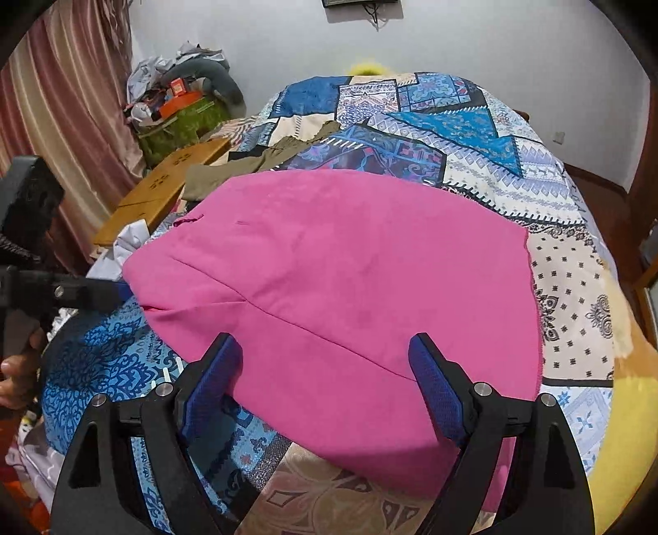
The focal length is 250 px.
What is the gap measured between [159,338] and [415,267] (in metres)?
0.16

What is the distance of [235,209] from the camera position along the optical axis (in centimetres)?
20.0

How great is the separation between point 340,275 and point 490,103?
0.60 metres

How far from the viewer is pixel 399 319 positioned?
126 millimetres

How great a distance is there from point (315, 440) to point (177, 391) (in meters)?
0.05

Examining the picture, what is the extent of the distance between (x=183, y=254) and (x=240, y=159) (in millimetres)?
459

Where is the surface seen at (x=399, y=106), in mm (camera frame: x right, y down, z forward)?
(207, -440, 549)

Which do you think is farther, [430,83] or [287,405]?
[430,83]

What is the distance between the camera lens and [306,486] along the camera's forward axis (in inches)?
2.77

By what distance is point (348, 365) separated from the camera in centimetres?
10.7

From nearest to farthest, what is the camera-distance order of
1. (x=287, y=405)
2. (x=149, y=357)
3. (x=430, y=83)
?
(x=287, y=405) < (x=149, y=357) < (x=430, y=83)

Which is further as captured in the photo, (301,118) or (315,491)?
(301,118)

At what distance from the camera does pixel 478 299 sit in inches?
5.35

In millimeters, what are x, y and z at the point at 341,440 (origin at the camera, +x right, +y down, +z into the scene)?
(8, 64, 82)

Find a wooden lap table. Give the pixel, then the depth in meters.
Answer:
[165, 185], 0.644 meters

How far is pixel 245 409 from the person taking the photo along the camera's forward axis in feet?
0.31

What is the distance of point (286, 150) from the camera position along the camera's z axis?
1.525ft

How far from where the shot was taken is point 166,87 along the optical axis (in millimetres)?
1156
